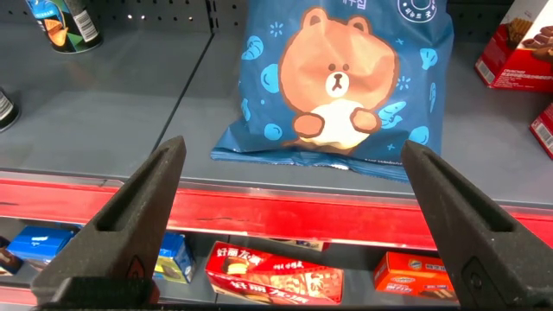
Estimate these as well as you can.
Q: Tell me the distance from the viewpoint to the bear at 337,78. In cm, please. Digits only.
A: 17.6
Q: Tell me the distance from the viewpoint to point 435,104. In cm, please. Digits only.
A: 19.7
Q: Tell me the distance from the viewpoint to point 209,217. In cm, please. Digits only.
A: 22.6
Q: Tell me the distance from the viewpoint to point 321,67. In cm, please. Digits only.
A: 17.5
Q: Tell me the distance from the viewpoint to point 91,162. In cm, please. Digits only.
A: 24.6
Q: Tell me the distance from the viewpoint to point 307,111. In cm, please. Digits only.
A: 18.6
